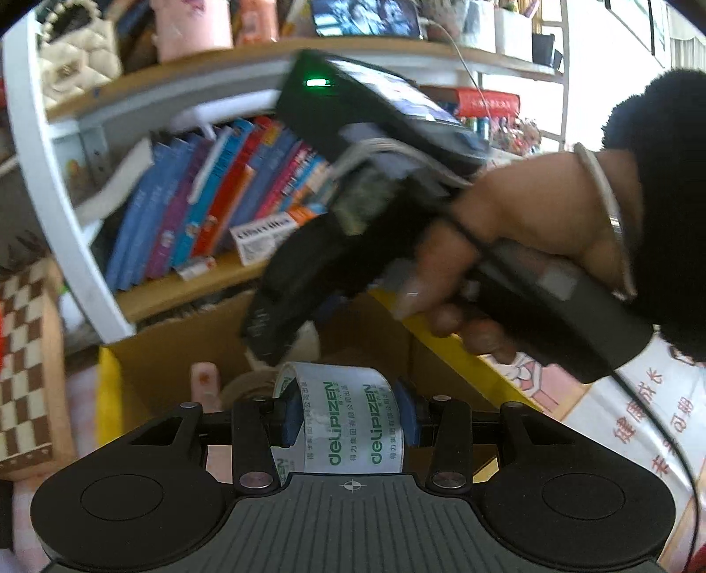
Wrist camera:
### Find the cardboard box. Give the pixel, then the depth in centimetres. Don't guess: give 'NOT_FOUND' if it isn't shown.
(177, 352), 25.0 centimetres

